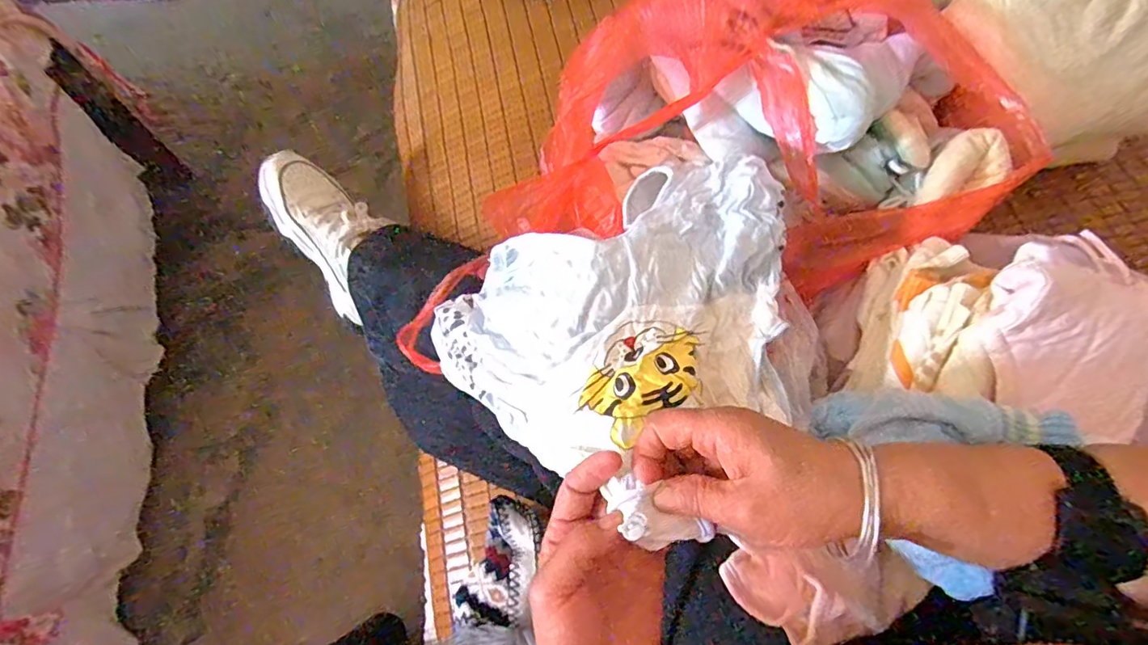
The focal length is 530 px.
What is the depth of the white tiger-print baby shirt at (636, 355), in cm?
41.5
